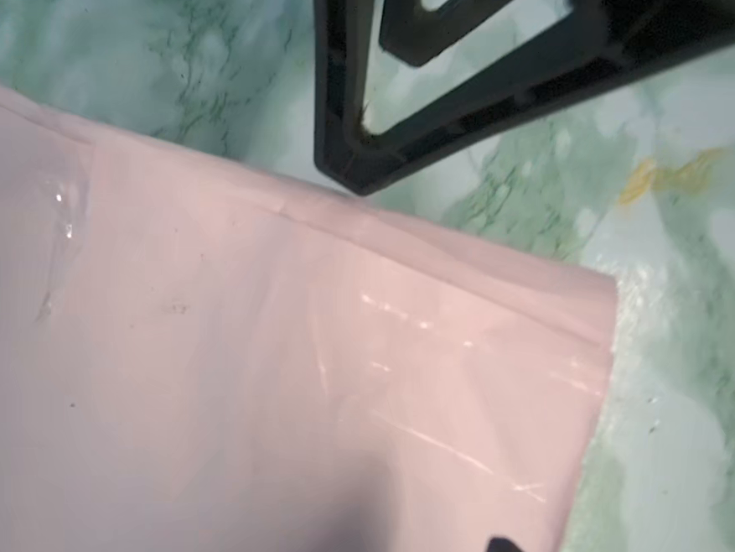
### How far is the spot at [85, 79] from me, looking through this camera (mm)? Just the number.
212

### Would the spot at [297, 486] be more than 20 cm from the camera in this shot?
no

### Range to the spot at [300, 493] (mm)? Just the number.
129

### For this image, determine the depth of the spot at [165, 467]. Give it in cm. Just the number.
12.6

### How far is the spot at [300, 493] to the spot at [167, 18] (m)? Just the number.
0.185

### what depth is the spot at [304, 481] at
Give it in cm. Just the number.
12.9

